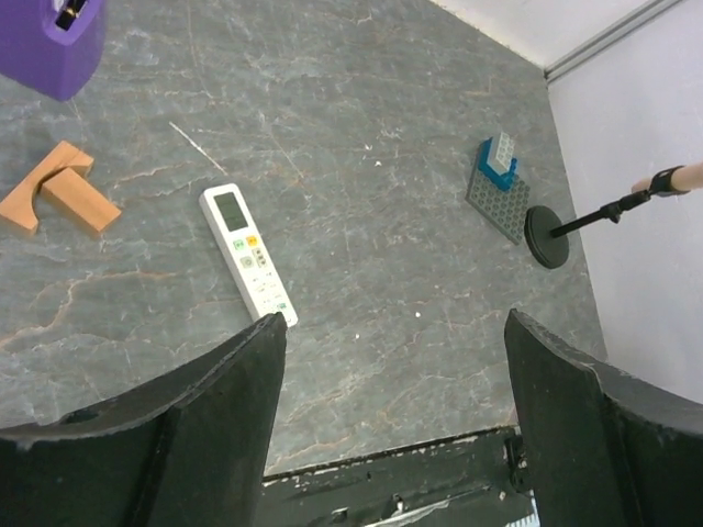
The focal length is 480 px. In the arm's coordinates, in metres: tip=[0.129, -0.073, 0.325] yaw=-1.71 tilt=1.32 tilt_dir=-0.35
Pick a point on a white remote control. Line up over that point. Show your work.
White remote control: pixel (222, 202)
Spot straight below the gripper: (151, 400)
Offset right in the picture ≈ 0.025 m
Offset up in the picture ≈ 0.181 m
Picture right, in the arm's axes = (cos(yaw), sin(yaw)) = (cos(-1.71), sin(-1.71)) = (-0.139, -0.990)
Picture up, in the arm's axes = (-sin(yaw), cos(yaw)) = (0.990, -0.139)
Move = offset right × picture right + offset up × picture up = 0.025 × (-0.139, -0.990) + 0.181 × (0.990, -0.139) = (0.176, -0.050) m
New position = tip + move = (0.129, -0.073) + (0.176, -0.050) = (0.305, -0.123) m
Distance to move = √(0.176² + (-0.050)²) = 0.183 m
Lined up before the move (within 0.02 m)? 0.183 ≥ 0.02, so no
